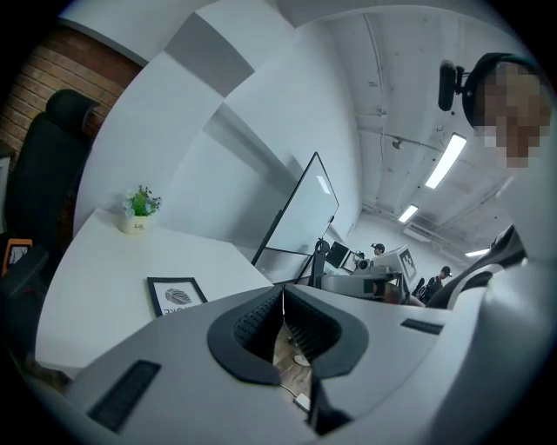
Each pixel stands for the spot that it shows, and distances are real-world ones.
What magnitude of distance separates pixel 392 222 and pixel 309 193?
5001 mm

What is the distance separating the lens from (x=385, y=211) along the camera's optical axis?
3.980m

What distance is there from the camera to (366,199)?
4052 millimetres

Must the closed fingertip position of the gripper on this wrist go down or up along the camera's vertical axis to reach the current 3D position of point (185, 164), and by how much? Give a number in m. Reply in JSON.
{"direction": "up", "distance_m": 0.401}

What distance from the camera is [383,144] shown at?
180.0cm

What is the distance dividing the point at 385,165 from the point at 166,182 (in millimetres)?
3533

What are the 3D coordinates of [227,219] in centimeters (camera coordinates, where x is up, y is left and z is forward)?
(2.2, 43.1, 103.1)

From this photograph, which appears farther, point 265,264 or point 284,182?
point 265,264

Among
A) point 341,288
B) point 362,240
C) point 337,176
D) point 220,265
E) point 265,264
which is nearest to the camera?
point 341,288

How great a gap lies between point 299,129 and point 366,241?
4812 millimetres

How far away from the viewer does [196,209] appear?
81.1cm

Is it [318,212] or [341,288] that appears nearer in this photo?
[341,288]

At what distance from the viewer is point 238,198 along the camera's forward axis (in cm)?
103.0

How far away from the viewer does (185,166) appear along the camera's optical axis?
65.8 cm

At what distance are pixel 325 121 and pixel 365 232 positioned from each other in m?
4.559

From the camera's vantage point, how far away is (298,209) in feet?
3.878

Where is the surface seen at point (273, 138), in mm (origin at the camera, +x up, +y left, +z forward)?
(615, 48, 868)

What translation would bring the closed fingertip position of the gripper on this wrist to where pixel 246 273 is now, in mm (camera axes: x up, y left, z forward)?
(-217, 184, 544)

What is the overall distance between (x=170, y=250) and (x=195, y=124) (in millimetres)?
591

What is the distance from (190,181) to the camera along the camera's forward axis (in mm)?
713

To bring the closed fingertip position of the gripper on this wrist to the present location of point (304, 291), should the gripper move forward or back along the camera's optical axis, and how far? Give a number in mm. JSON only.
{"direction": "back", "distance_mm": 19}

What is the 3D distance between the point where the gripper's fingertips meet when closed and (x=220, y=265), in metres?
0.581

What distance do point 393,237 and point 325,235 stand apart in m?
3.447

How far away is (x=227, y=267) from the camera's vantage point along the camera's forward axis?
611mm

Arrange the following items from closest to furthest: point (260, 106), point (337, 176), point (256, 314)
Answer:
point (256, 314) → point (260, 106) → point (337, 176)

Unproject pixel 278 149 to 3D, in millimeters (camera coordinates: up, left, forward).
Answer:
(564, 17, 933)

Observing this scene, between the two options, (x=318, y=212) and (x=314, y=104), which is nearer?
(x=314, y=104)
